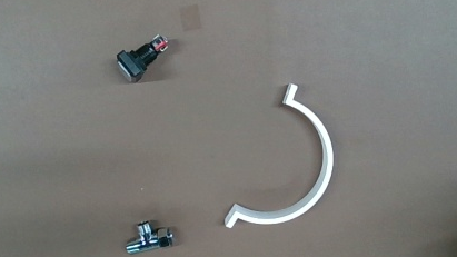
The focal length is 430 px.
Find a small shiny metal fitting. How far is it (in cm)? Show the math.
Location: (148, 239)
Edges: (134, 238), (173, 230)
Span in pixels = √((173 - 134)² + (238 - 230)²) = 40 px
Real span ≈ 5.2 cm
Distance from the camera = focal length · real span / span in pixels = 430 · 5.2 / 40 = 55.9 cm
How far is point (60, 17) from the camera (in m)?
0.53
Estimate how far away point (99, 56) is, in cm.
53.7
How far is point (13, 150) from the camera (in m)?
0.56
